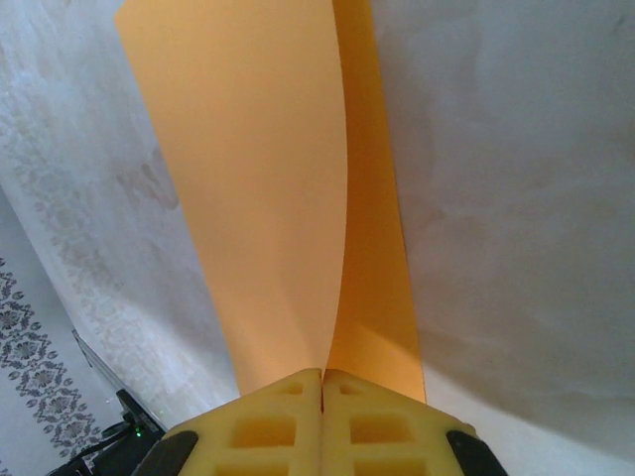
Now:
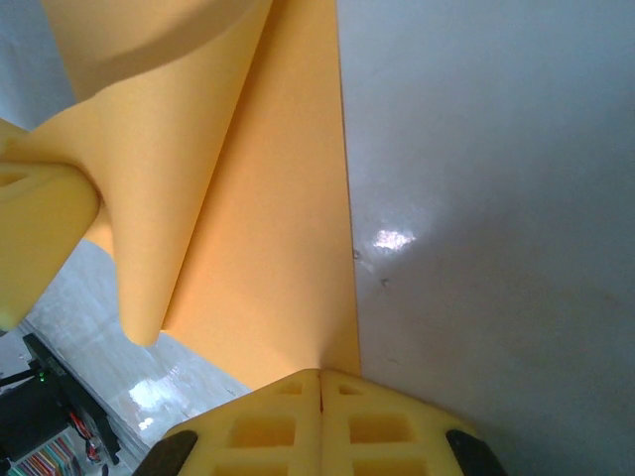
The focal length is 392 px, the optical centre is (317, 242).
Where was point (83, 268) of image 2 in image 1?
[196, 378]
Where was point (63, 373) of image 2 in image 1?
[156, 429]
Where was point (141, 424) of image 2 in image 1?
out of view
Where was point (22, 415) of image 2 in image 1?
[127, 467]
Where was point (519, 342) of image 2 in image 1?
out of view
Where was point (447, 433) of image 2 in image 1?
on the gripper
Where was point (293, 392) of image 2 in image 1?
on the gripper
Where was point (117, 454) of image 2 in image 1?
out of view
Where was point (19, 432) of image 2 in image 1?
out of view
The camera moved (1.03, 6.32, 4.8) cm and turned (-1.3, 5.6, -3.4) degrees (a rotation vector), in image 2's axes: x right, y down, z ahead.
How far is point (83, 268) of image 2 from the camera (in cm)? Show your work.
Same point in image 1: (196, 378)
Lens distortion: small
With the camera's turn undone = (196, 378) rotated by (1.3, -5.6, 3.4) degrees = (146, 364)
Disparity in y = 364 - 268 = 96 px
Pixels from centre = 364 - 242 = 122 px
Depth = (focal length · move down - pixels from centre · move ahead) / disparity = (392 · 6.32 - 122 · 4.8) / 96 = (2477.44 - 585.6) / 96 = 1891.84 / 96 = 19.7 cm
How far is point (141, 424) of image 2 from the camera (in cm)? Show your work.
Same point in image 1: out of view, so can't triangulate
Estimated depth ≈ 25.4 cm
